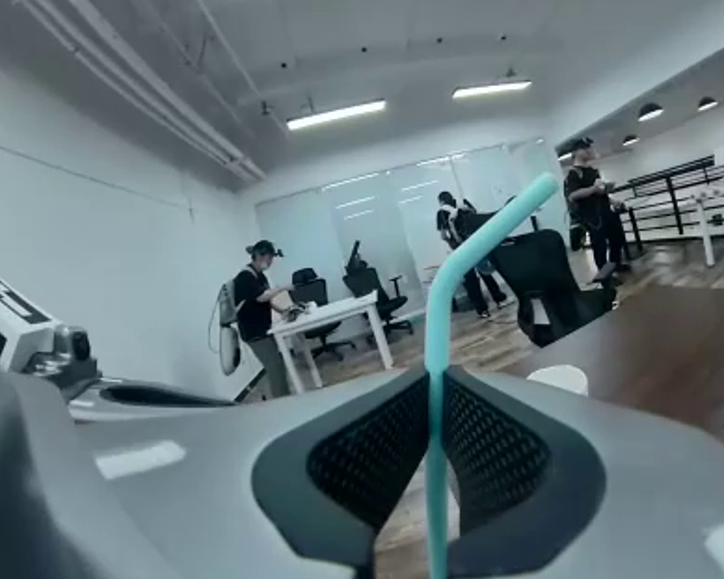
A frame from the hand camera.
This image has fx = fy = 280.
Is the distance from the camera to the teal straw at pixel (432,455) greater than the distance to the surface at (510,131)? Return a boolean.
false
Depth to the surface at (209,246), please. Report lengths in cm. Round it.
334 centimeters
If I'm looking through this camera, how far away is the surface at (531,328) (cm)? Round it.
140 centimeters
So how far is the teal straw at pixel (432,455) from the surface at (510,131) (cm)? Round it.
539 centimeters
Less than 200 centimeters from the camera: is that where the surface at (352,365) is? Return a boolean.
false
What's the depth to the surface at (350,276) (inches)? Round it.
152 inches
